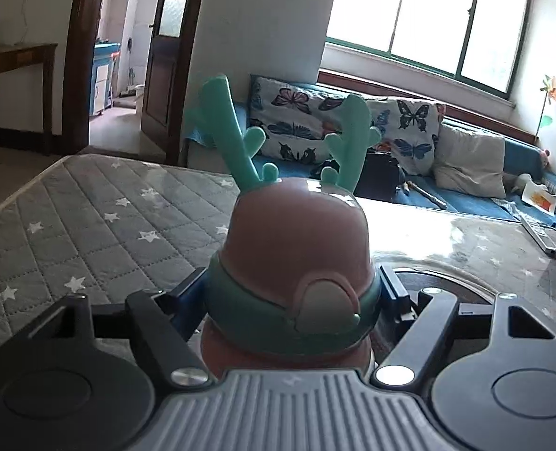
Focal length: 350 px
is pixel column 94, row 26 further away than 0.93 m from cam Yes
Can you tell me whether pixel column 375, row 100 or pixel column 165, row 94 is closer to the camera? Pixel column 375, row 100
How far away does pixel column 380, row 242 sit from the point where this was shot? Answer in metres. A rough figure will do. 0.6 m
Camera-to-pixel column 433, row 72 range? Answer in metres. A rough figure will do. 2.8 m
